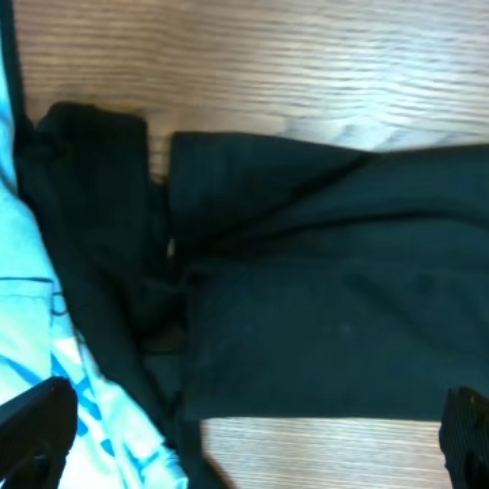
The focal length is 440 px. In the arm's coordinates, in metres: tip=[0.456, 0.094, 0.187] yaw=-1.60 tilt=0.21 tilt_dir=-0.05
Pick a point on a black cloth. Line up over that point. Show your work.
Black cloth: pixel (378, 279)
Where the gripper would land: (259, 224)
Offset right in the picture: about 0.078 m
Offset up in the picture: about -0.037 m
Picture right, in the arm's axes = (cos(yaw), sin(yaw)) = (cos(-1.60), sin(-1.60)) = (-0.029, -1.000)
Picture up, in the arm's axes = (-sin(yaw), cos(yaw)) = (1.000, -0.029)
Move = offset right * picture right + offset up * picture up = 0.078 * (-0.029, -1.000) + (-0.037) * (1.000, -0.029) = (-0.039, -0.077) m
Target = tip + move = (0.456, 0.094) + (-0.039, -0.077) = (0.417, 0.017) m
Length of the move = sqrt((-0.039)^2 + (-0.077)^2) = 0.086 m
Lined up before moving (within 0.02 m)? 0.086 >= 0.02, so no
